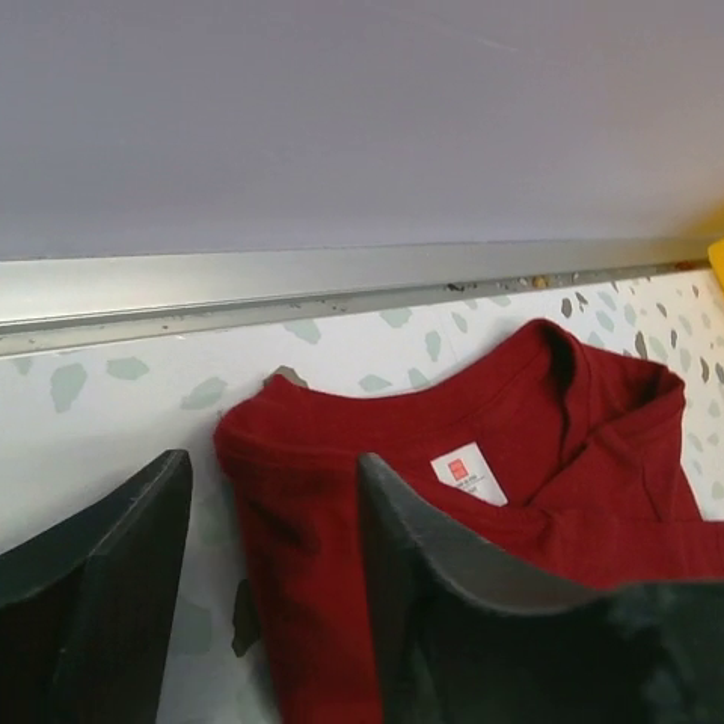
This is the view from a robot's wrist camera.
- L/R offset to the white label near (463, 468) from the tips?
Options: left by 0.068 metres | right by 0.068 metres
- right by 0.068 metres
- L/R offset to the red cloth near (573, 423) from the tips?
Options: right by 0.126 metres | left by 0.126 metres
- right by 0.126 metres
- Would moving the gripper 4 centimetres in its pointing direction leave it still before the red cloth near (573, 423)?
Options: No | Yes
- Yes
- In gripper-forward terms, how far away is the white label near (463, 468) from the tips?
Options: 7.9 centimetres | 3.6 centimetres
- 3.6 centimetres
